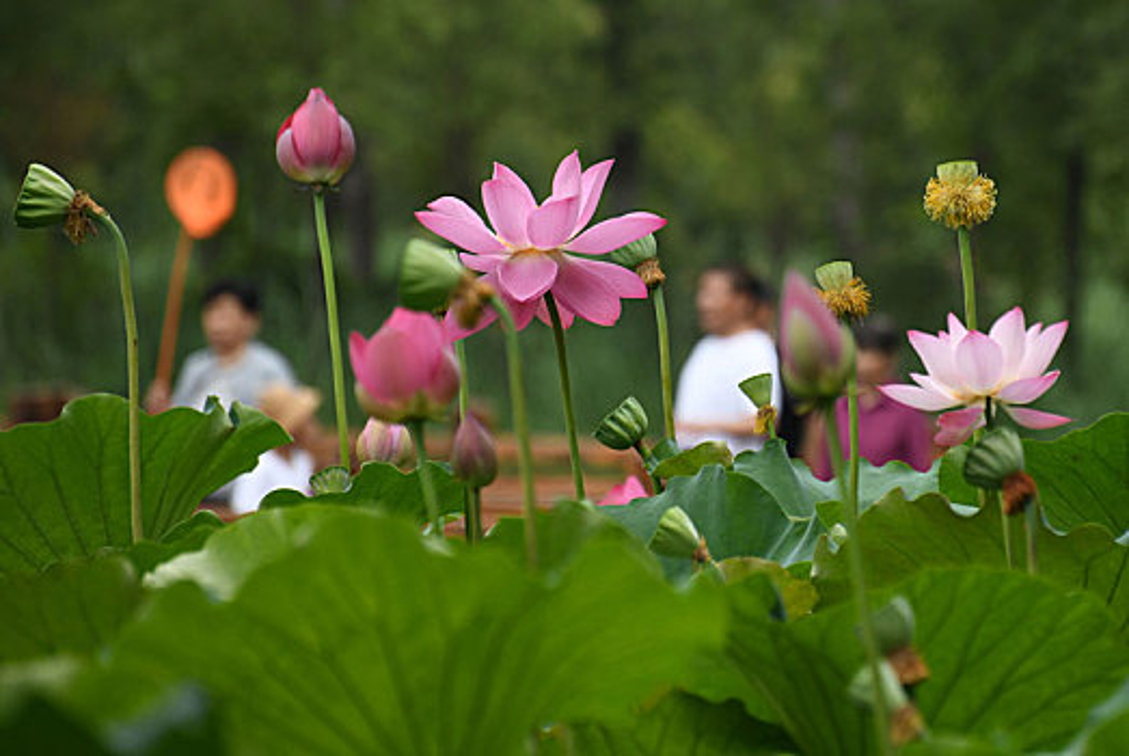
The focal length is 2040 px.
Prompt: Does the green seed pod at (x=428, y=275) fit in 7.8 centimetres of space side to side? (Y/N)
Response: Y.

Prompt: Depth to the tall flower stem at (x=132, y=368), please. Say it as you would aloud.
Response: One hundred ninety-one centimetres.

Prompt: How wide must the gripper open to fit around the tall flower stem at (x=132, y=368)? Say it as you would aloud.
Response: One centimetre.

